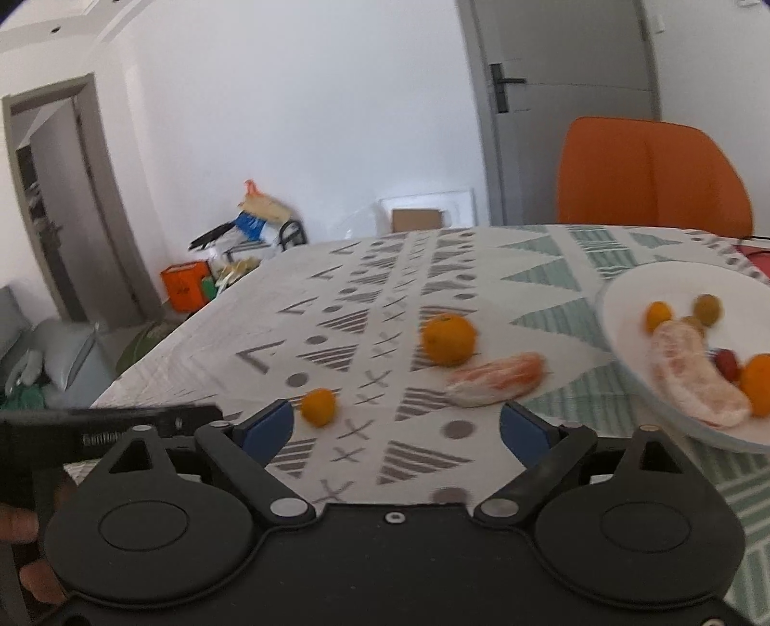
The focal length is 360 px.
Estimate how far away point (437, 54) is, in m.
1.27
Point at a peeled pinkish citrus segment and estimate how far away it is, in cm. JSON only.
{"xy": [496, 379], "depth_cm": 20.3}
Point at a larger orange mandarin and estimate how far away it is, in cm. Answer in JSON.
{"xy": [449, 339], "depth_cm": 23.8}
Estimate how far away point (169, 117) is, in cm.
167.5
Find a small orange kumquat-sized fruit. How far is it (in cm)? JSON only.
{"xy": [319, 407], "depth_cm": 21.7}
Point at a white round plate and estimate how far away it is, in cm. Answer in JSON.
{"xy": [621, 299], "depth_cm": 22.2}
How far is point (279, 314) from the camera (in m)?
0.37
